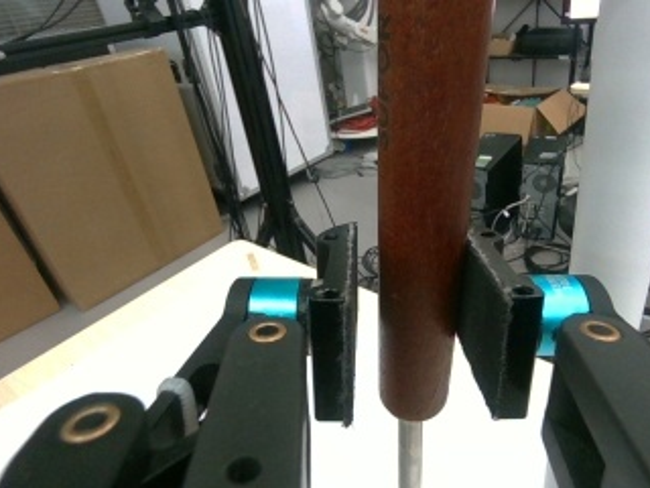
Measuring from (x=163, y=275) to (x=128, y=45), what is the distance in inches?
41.26

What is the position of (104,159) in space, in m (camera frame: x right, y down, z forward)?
(-0.876, -0.338, 1.834)

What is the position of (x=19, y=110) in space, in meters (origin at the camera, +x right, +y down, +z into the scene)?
(-1.052, -0.461, 1.604)

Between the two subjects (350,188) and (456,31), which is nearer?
(456,31)

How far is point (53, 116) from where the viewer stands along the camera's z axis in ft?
5.51

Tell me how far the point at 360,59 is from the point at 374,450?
296.2cm

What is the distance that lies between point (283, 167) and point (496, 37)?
7.187 feet

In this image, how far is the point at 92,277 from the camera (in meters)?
1.91

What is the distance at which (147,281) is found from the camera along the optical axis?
2.05m

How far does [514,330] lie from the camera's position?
0.07 m

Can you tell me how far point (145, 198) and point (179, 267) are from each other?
1.149ft

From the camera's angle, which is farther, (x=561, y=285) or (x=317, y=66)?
(x=317, y=66)

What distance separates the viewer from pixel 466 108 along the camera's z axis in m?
0.07

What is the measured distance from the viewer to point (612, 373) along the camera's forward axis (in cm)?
5.5

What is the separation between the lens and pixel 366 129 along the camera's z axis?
293.0cm

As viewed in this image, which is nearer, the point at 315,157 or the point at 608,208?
the point at 608,208

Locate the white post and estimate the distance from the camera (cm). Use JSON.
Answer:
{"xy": [640, 153], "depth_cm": 9.0}

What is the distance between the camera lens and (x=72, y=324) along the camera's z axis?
185.6 centimetres
